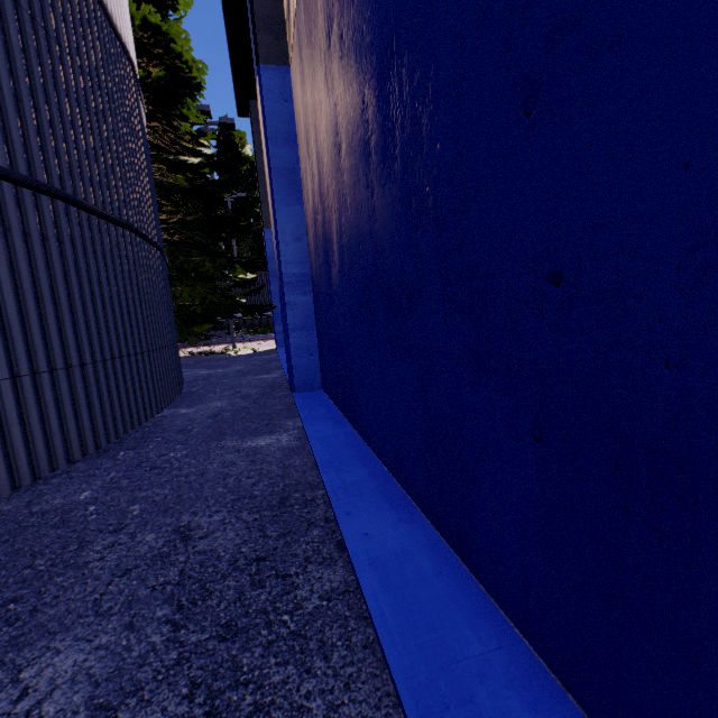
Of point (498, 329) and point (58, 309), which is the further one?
point (58, 309)

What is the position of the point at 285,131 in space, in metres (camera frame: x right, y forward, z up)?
(-1.14, 5.55, 3.51)

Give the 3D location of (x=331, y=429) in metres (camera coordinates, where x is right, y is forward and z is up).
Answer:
(-0.30, 3.96, -0.77)

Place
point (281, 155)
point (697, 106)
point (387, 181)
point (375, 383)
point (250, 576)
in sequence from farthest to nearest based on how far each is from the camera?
1. point (281, 155)
2. point (375, 383)
3. point (387, 181)
4. point (250, 576)
5. point (697, 106)

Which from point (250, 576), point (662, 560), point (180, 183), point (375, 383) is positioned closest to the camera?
point (662, 560)

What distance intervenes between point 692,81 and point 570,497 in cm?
97

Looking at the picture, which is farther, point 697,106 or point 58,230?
point 58,230

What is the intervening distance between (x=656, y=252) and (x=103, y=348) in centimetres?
513

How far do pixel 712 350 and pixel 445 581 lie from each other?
56.8 inches

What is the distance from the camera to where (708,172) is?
64 cm

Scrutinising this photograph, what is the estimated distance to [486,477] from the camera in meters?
1.44

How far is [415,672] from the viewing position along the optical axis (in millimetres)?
1240

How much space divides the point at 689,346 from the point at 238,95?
1768cm

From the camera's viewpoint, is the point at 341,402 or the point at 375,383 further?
the point at 341,402

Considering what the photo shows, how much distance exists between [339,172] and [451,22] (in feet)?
6.63

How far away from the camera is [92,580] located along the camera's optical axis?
1.91 meters

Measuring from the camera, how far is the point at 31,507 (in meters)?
2.80

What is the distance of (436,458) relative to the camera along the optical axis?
1.88 metres

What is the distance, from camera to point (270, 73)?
5.41m

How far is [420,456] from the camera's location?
2111 millimetres

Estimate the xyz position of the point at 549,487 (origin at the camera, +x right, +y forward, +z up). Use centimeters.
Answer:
(59, 111, -40)

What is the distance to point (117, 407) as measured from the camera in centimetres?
446

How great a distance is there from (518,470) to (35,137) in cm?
513
